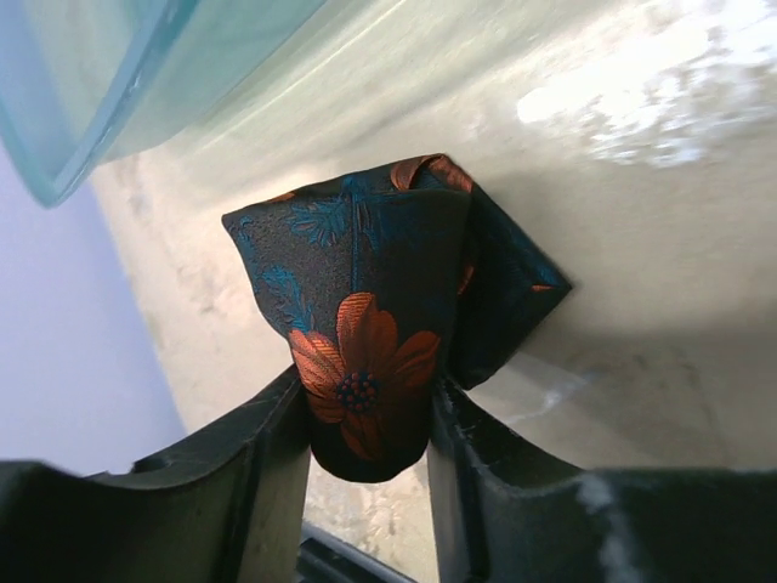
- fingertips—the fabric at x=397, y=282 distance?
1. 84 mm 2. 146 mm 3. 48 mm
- 3
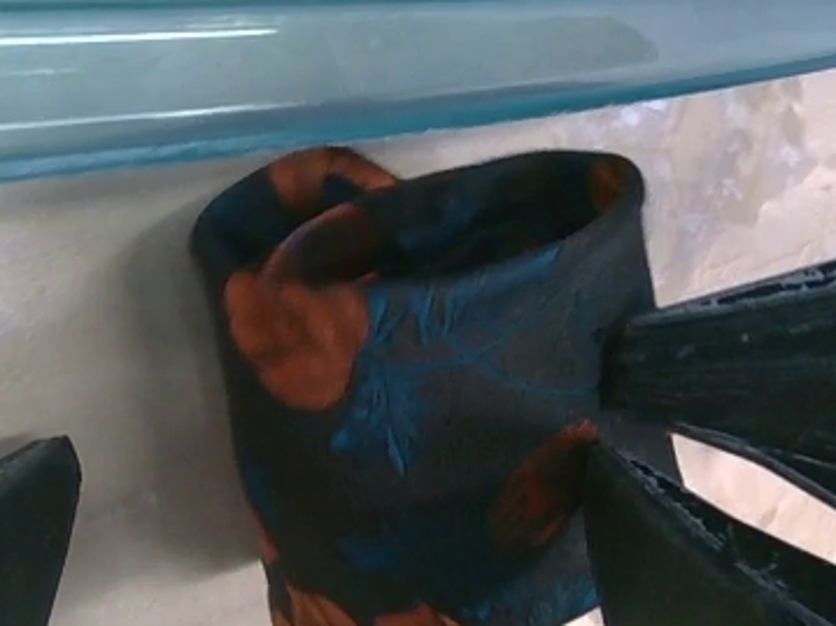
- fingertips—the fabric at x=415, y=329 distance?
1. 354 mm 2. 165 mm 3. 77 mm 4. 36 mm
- 4
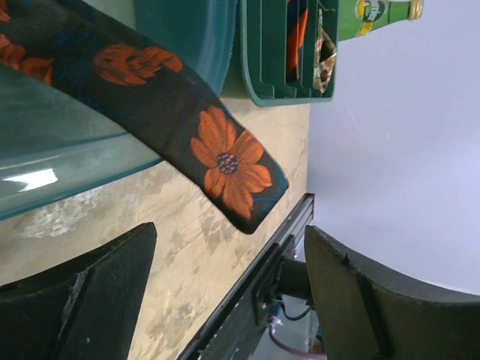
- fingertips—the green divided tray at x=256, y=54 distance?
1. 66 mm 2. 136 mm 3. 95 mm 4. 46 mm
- 2
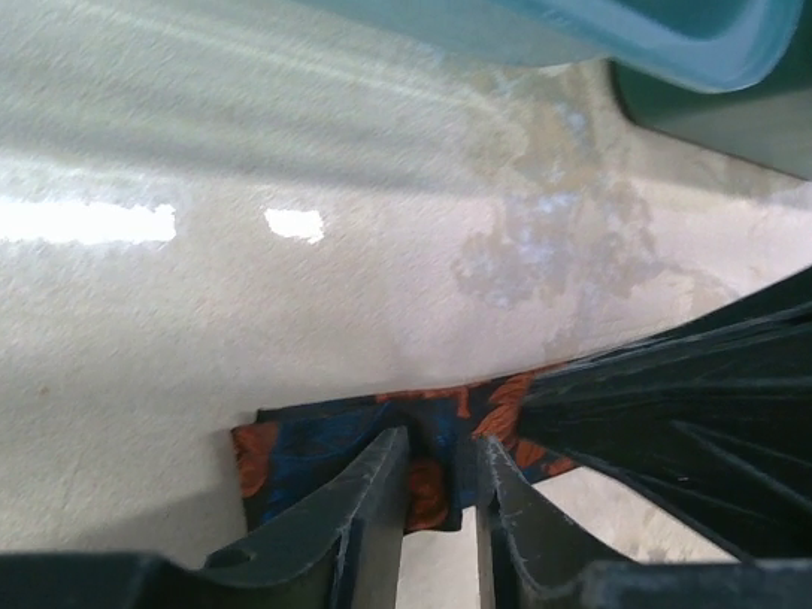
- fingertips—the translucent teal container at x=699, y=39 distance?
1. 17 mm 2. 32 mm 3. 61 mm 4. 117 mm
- 4
